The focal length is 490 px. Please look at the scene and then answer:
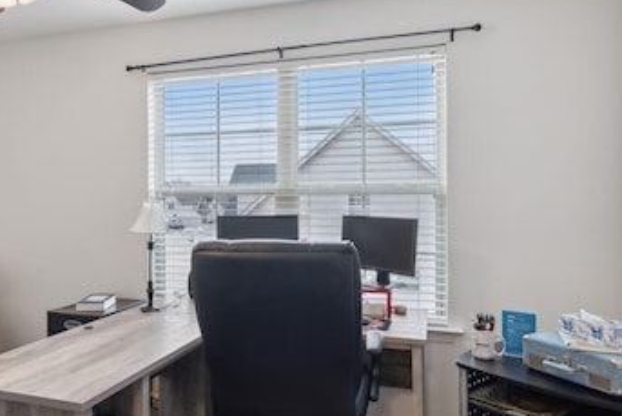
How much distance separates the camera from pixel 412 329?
2.29 metres

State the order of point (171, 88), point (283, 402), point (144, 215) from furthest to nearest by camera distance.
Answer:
point (171, 88) > point (144, 215) > point (283, 402)

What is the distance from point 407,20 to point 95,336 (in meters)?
2.29

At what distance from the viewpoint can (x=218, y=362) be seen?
1707 millimetres

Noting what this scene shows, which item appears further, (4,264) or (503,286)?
(4,264)

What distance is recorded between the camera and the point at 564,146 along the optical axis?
104 inches

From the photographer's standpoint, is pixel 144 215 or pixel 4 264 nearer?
pixel 144 215

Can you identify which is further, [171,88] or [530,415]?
[171,88]

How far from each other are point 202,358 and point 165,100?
169cm

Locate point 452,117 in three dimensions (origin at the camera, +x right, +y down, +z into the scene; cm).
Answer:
(74, -49, 278)

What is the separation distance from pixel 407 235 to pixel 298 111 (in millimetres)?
1011

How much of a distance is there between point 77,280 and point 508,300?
8.90 ft

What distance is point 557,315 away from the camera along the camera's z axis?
265cm

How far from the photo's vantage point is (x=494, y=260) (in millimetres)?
2728

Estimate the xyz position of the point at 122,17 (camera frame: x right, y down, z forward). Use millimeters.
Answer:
(-1225, -1224, 3077)

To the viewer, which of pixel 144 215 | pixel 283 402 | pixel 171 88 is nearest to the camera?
pixel 283 402

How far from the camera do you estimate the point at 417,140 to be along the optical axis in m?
2.85

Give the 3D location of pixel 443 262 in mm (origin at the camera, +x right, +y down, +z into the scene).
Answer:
(703, 300, 2795)

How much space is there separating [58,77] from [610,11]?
10.8ft

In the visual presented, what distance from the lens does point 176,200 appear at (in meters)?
3.17

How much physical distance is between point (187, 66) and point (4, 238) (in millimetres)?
1864

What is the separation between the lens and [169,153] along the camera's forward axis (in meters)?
3.20

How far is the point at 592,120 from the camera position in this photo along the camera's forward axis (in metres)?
2.62
